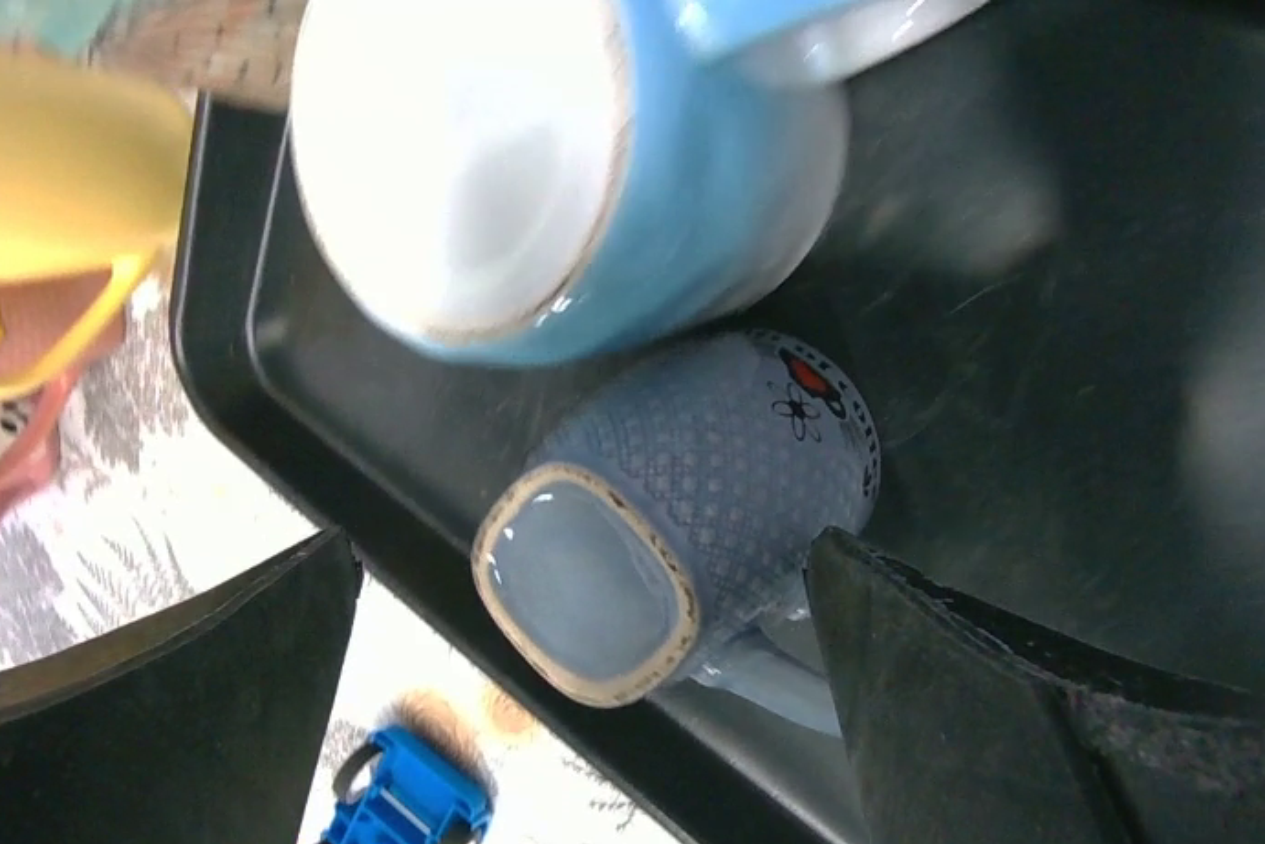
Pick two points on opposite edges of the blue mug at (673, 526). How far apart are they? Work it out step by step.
Actual size ≈ 7.5 cm
Edge pixels: (646, 693), (704, 341)
Size in the image = √((704 − 646)² + (693 − 341)²) = 357 px
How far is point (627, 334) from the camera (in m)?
0.15
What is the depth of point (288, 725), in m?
0.11
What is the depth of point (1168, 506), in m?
0.17
